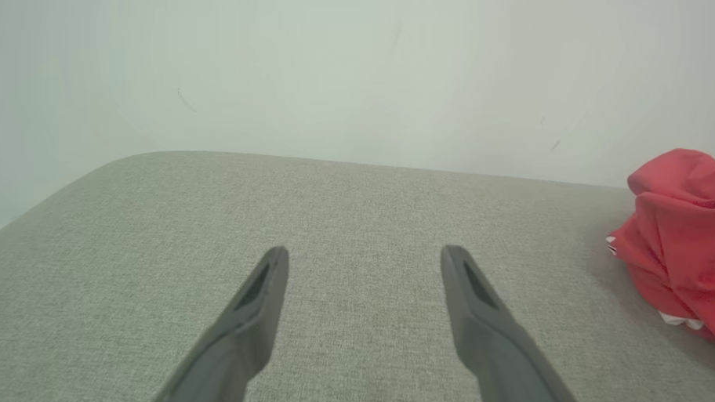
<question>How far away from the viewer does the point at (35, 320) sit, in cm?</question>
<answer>From the viewpoint of this photo, the point at (35, 320) is 21.7 centimeters away.</answer>
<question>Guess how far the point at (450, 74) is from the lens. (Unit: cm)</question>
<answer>The depth of the point at (450, 74) is 58.4 centimeters.</answer>
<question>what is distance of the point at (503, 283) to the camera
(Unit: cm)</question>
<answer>The depth of the point at (503, 283) is 26.0 centimeters.</answer>
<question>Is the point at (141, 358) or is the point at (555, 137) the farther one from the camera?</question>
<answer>For the point at (141, 358) versus the point at (555, 137), the deeper object is the point at (555, 137).</answer>
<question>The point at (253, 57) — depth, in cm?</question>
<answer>From the viewpoint of this photo, the point at (253, 57) is 58.5 centimeters away.</answer>
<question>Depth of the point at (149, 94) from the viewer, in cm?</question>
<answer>The camera's distance to the point at (149, 94) comes out to 60.9 centimeters.</answer>
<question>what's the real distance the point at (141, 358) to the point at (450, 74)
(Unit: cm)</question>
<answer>Straight-line distance, the point at (141, 358) to the point at (450, 74): 54.1 centimeters.</answer>
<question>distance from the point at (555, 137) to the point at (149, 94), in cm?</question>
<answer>The point at (555, 137) and the point at (149, 94) sit about 64.6 centimeters from each other.</answer>
